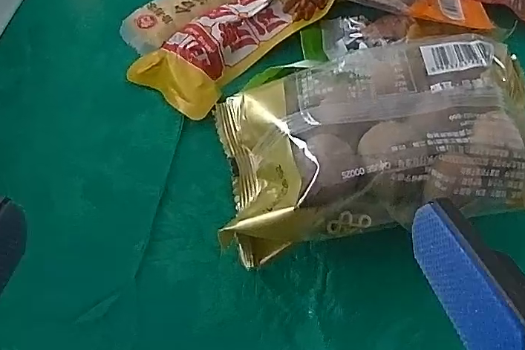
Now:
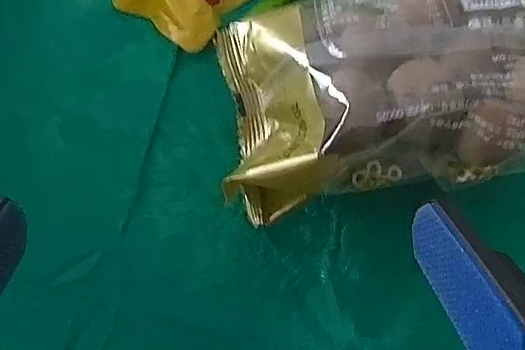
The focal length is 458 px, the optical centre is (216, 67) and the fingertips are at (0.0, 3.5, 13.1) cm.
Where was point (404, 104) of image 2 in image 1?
[367, 163]
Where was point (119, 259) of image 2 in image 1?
[133, 301]
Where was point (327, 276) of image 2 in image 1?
[314, 313]
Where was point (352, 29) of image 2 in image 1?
[327, 99]
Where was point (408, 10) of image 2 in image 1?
[377, 80]
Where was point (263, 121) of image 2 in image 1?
[255, 181]
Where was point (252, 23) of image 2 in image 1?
[245, 96]
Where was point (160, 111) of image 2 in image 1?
[168, 173]
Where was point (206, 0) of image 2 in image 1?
[208, 74]
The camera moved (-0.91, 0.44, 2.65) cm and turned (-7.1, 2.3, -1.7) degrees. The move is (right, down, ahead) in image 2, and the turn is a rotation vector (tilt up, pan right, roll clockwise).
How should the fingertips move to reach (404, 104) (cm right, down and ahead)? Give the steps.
In image 1: (367, 163)
Lens distortion: significant, but it mostly cancels in the depth
Corrected for the turn = (367, 163) rotated by (7.1, -2.3, 1.7) degrees = (342, 108)
Parallax in x = 342 - 404 = -62 px
Pixels from centre = 342 - 216 = 126 px
Depth = (focal length * move right - pixels from centre * move ahead) / parallax = (458 * (-0.91) - 126 * 2.65) / (-62) = (-416.78 - 333.9) / (-62) = -750.68 / (-62) = 12.1 cm
Right of the camera: about 5.3 cm
Down from the camera: about 1.0 cm
From the fingertips = (right, down, depth) - fingertips = (5.3, 1.0, 12.1) - (0.0, 3.5, 13.1) = (5.3, -2.5, -1.0) cm
Is that point where the fingertips would close? no
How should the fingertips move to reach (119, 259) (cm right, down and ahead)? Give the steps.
In image 1: (133, 301)
Lens distortion: too large to triangulate
Depth: about 14.9 cm
Right of the camera: about -3.4 cm
Down from the camera: about 6.8 cm
From the fingertips = (right, down, depth) - fingertips = (-3.4, 6.8, 14.9) - (0.0, 3.5, 13.1) = (-3.4, 3.3, 1.8) cm
Is that point where the fingertips would close? no
